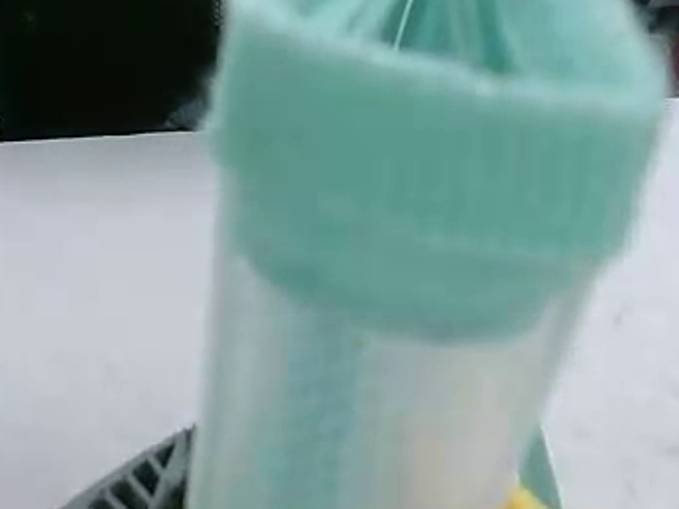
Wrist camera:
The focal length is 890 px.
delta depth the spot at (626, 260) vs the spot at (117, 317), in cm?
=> 5.7 centimeters
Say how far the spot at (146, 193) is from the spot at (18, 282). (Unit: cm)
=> 8.4 centimeters
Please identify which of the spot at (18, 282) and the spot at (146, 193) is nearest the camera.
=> The spot at (18, 282)
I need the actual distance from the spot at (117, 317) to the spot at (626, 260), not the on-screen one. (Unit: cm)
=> 22.7 centimeters
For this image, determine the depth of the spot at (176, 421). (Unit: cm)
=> 31.3 centimeters
